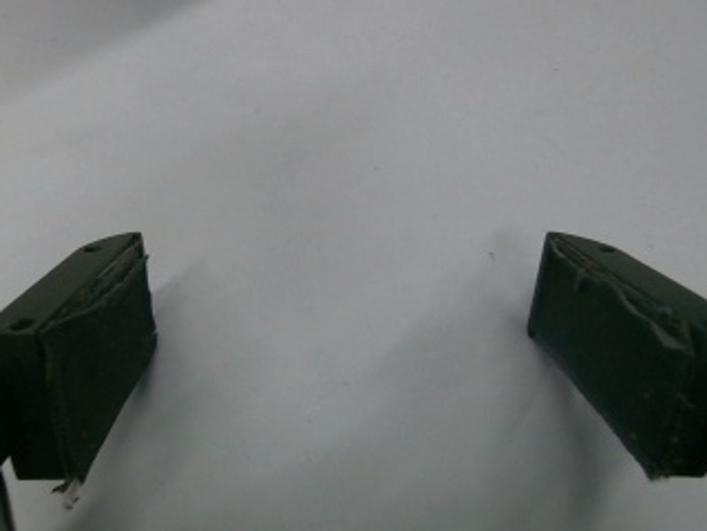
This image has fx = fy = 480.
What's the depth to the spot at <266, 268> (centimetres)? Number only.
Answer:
11
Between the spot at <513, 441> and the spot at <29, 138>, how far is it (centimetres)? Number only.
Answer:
13
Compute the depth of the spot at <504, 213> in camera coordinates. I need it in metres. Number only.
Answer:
0.12
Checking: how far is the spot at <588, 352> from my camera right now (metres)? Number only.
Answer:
0.08
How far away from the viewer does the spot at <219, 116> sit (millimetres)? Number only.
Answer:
125
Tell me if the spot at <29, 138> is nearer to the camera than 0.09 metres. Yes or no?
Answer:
No
